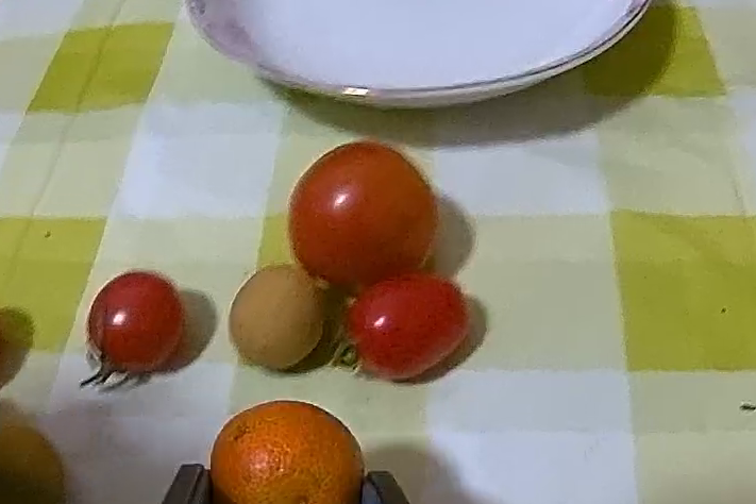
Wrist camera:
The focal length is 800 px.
**If the screen darkens row by row starting at the bottom, which of the small red tomato at (x=407, y=326) or the big red tomato at (x=366, y=216) goes dark first?**
The small red tomato.

**Which side of the photo, top or bottom, should a crop start from so that the big red tomato at (x=366, y=216) disappears before the small red tomato at (x=407, y=326)?**
Top.

